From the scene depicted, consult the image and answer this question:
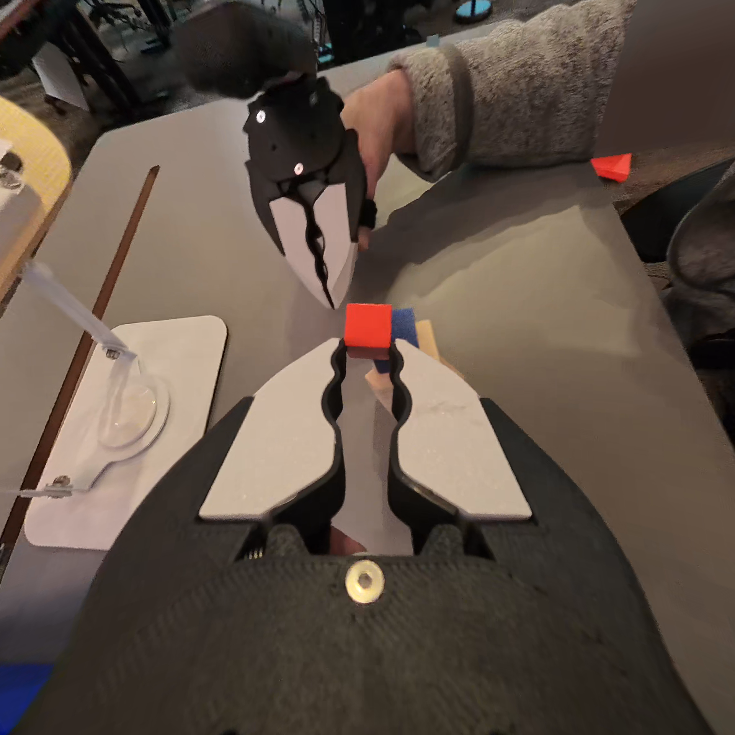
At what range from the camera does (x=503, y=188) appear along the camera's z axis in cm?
33.7

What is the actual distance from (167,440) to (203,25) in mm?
292

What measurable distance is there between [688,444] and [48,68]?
397.7 cm

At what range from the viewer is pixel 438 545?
2.24 inches

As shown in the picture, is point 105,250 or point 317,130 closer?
point 317,130

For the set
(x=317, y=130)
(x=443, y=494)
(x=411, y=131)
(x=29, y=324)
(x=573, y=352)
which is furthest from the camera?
(x=29, y=324)

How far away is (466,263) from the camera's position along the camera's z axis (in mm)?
308

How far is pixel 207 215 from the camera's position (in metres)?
0.423

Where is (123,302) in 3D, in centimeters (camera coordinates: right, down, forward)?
(-30.5, -8.1, 38.6)

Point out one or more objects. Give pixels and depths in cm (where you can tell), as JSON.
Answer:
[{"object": "red cube", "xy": [368, 324], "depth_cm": 13.4}, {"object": "white mat", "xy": [167, 358], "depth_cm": 33.1}, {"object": "blue cube", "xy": [404, 326], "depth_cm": 16.2}, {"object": "clear plastic stand", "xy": [127, 409]}]

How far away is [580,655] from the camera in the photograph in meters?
0.042

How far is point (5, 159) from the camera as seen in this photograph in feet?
0.643

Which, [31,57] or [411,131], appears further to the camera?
[31,57]

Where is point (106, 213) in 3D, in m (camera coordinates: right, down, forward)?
(-0.404, -0.238, 0.476)

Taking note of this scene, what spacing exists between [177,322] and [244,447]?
13.18 inches

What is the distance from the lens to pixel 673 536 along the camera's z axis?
19.4cm

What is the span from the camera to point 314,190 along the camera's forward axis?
9.70 inches

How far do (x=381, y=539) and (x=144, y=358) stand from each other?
1.009 ft
